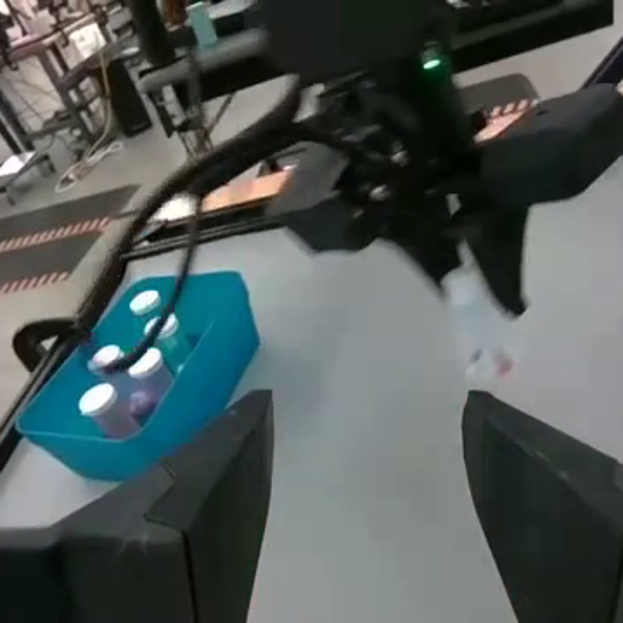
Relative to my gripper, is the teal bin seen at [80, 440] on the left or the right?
Left.
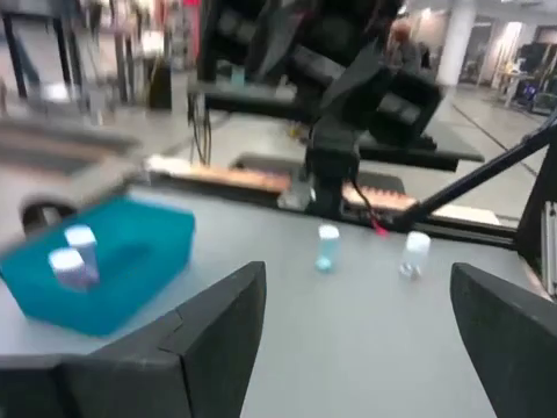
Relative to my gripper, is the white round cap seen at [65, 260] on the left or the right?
Left.
